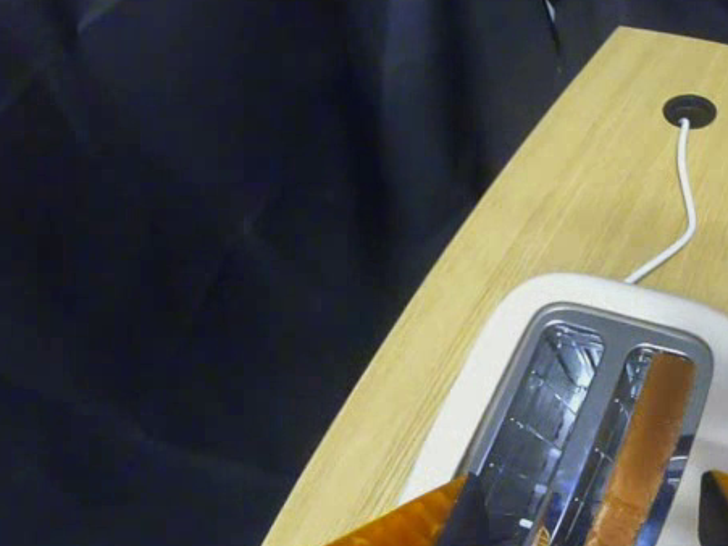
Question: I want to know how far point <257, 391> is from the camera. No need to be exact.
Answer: 0.80 m

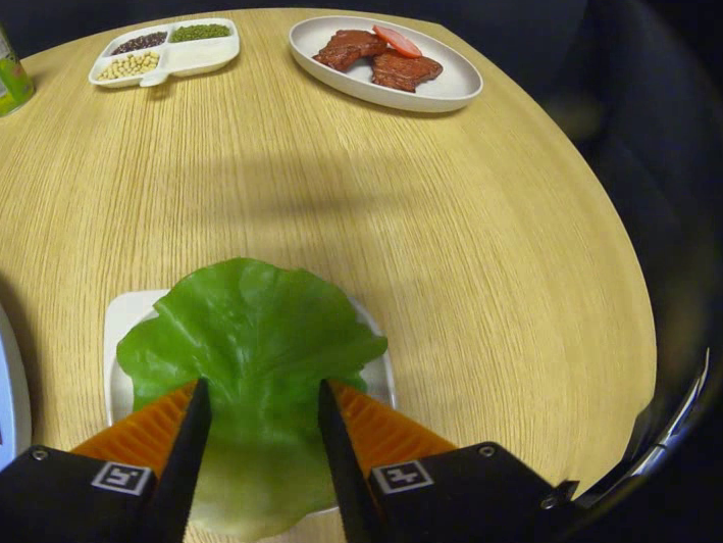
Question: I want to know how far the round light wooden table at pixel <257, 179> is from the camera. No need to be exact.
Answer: 0.20 m

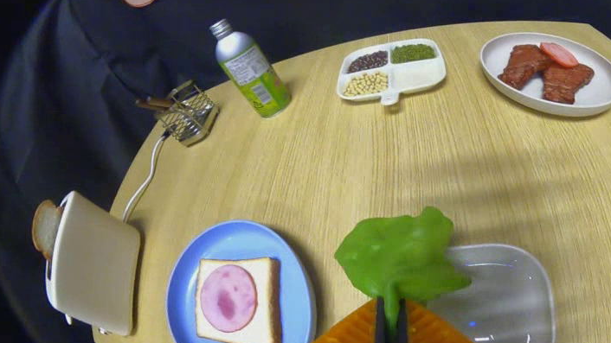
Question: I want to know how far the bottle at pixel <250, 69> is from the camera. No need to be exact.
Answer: 0.39 m

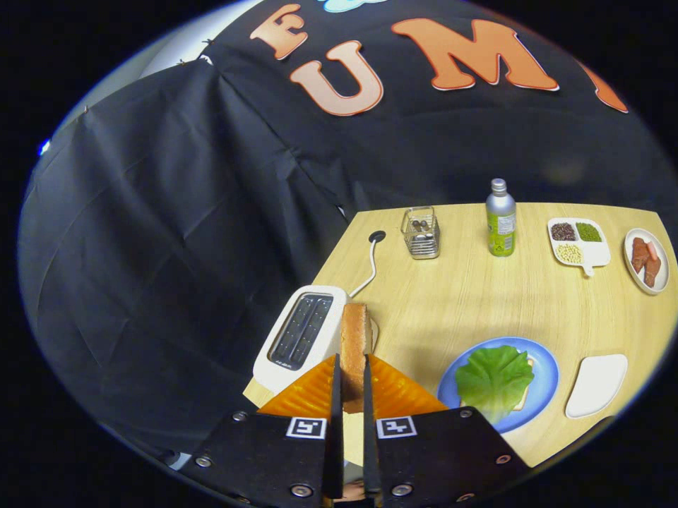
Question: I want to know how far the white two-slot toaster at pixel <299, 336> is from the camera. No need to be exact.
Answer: 0.33 m

